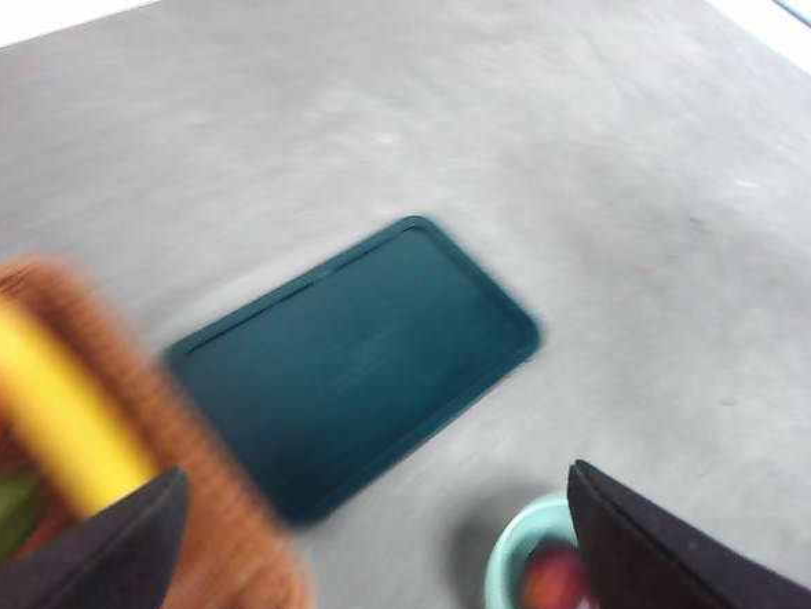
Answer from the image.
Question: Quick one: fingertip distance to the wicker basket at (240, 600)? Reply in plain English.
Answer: The wicker basket is located 10.7 in from the end effector's fingertips.

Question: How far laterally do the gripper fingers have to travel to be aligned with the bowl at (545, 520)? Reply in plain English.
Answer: To line the gripper up with the bowl, it needs to move 4.1 in to the right.

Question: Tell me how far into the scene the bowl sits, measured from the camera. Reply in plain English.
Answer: The camera's distance to the bowl comes out to 15.9 in.

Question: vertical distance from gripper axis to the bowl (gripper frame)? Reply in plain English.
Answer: Viewed through the wrist-mounted camera, the bowl is displaced vertically from the gripper's boresight by 7.2 in down.

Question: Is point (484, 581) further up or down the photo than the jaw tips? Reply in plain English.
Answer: In the photo, point (484, 581) appears further down.

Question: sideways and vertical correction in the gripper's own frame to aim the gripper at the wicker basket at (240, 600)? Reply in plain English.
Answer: In the end effector's frame, pointing the fingers straight at the wicker basket at (240, 600) calls for a shift of 3.2 in to the left and 7.6 in down.

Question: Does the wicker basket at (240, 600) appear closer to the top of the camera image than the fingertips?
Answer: No.

